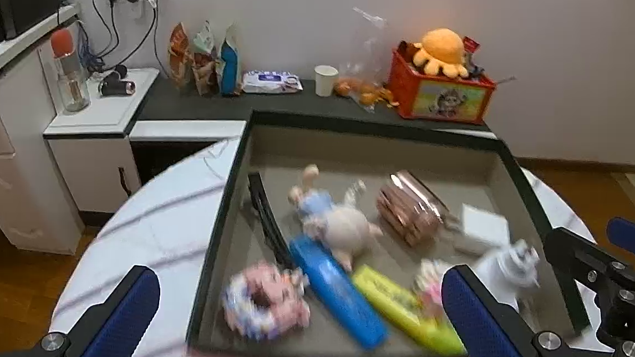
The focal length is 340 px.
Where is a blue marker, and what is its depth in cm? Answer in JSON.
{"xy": [339, 295], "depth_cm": 23.3}
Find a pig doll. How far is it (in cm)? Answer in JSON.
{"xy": [339, 223], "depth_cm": 25.6}
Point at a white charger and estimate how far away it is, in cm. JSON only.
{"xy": [486, 223], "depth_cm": 28.1}
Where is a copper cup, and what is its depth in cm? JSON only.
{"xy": [409, 207], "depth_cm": 27.2}
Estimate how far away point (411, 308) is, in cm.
22.3
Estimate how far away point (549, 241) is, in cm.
13.3
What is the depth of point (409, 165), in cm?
35.9
